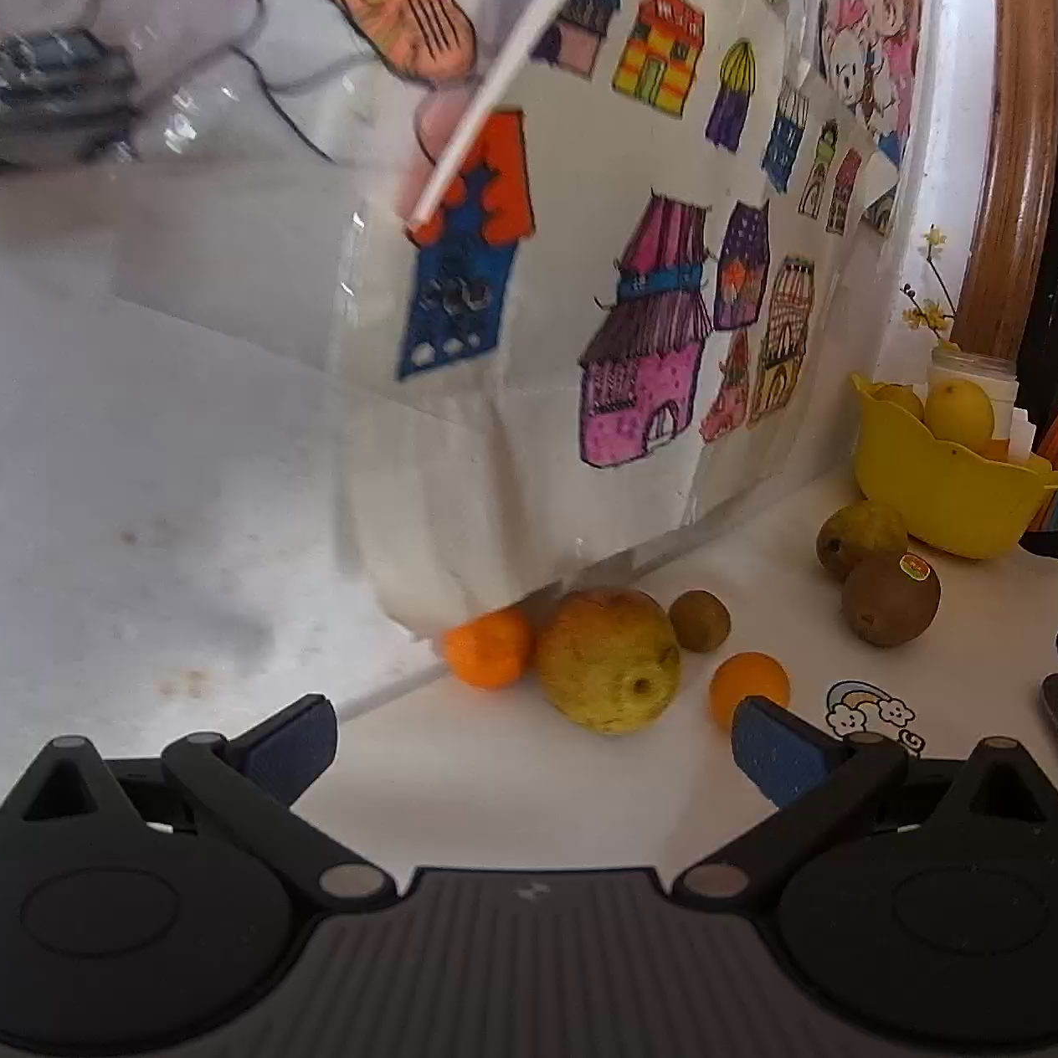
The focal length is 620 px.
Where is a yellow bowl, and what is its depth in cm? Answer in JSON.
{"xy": [947, 498], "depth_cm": 38.7}
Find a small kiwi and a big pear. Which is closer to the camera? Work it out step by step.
Small kiwi: pixel (701, 619), depth ≈ 26.8 cm
Big pear: pixel (608, 661), depth ≈ 19.6 cm
Comparison: 19.6 < 26.8
Answer: big pear
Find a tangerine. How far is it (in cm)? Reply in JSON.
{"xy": [487, 649], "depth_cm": 21.8}
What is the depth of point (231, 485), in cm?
14.2
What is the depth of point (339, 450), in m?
0.161
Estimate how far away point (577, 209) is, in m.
0.173
